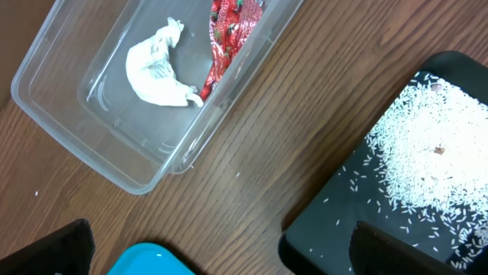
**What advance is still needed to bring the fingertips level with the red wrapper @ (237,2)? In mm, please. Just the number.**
250

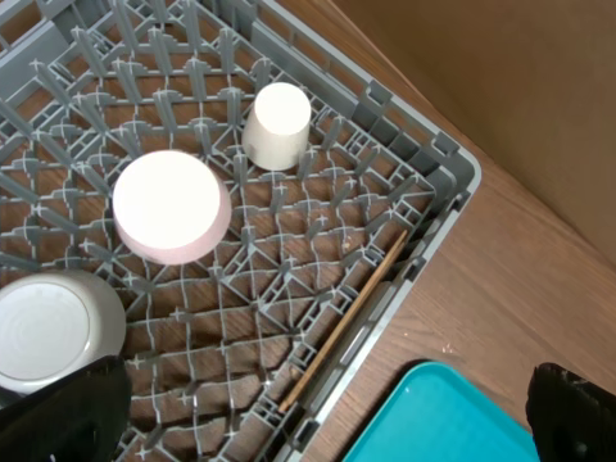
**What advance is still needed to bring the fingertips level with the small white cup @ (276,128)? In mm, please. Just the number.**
350

